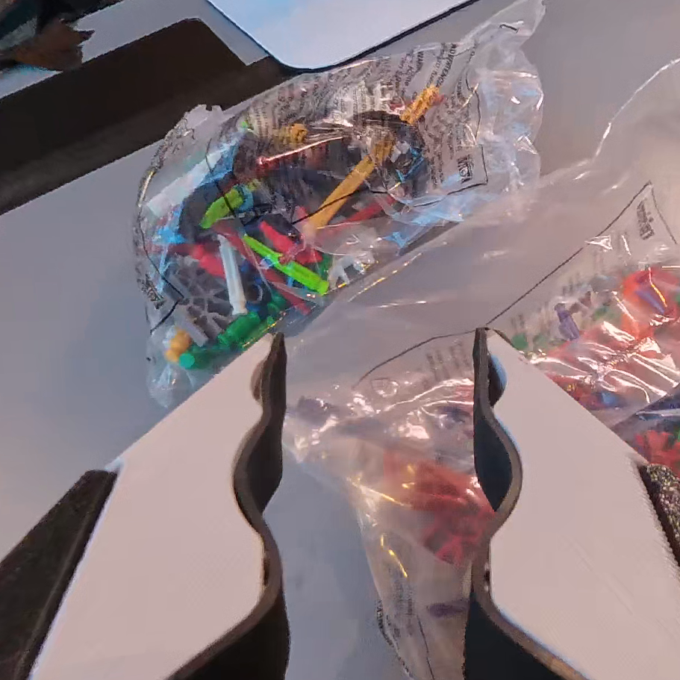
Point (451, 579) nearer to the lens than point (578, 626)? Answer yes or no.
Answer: no
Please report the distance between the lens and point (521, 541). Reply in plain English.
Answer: Its depth is about 7.7 centimetres.
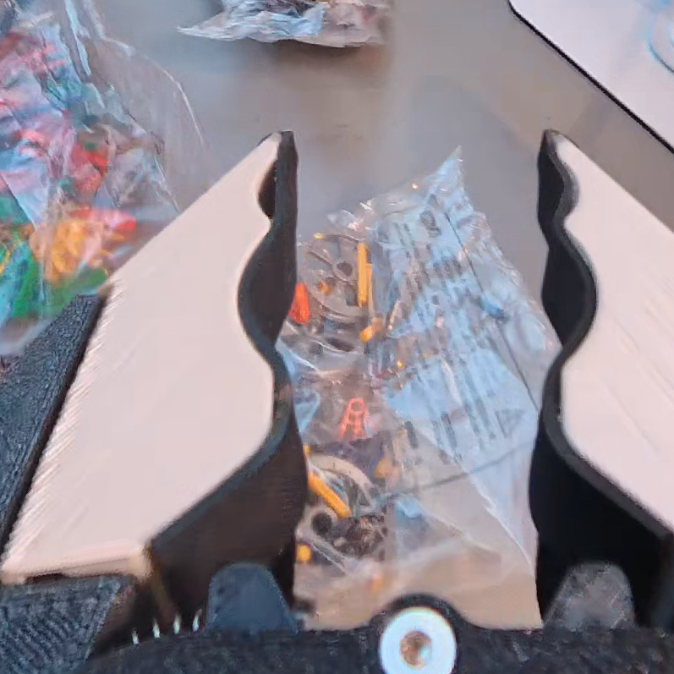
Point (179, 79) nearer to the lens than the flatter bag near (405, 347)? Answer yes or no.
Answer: no
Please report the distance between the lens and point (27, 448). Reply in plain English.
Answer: Its depth is about 8.0 centimetres.
